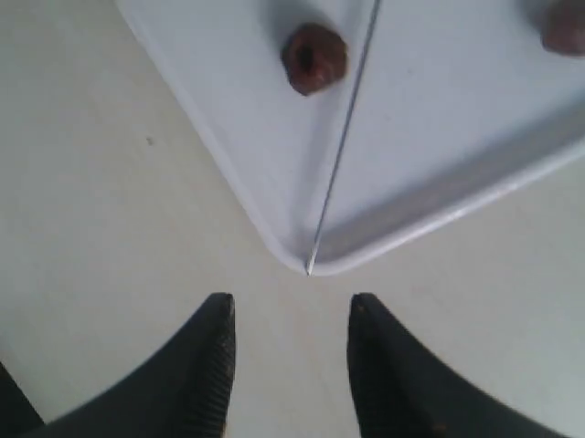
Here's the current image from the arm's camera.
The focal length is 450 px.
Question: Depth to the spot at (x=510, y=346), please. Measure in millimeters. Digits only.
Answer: 232

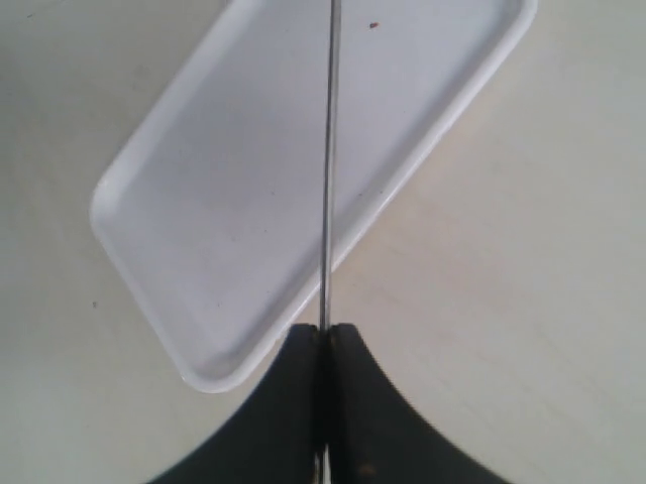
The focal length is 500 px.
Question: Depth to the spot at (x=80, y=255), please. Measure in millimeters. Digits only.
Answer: 361

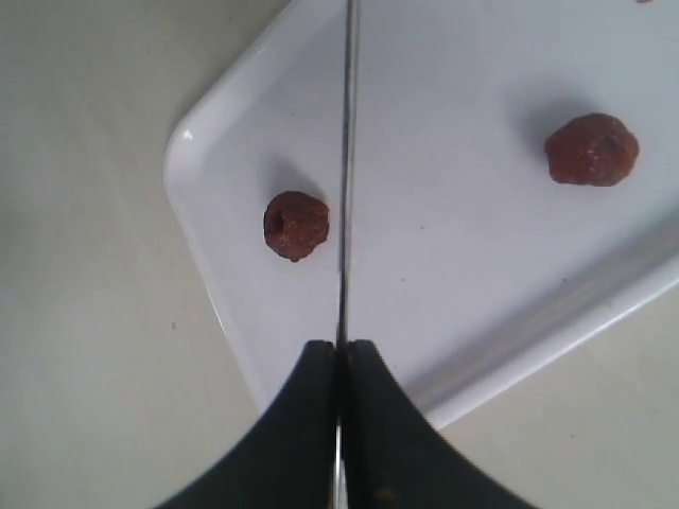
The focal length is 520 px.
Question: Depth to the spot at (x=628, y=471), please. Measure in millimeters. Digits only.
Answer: 165

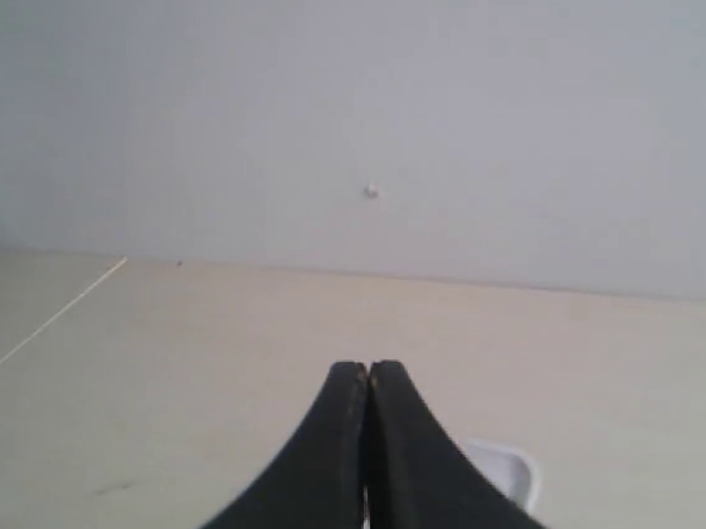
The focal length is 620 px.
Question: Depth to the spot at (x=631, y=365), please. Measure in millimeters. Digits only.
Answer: 562

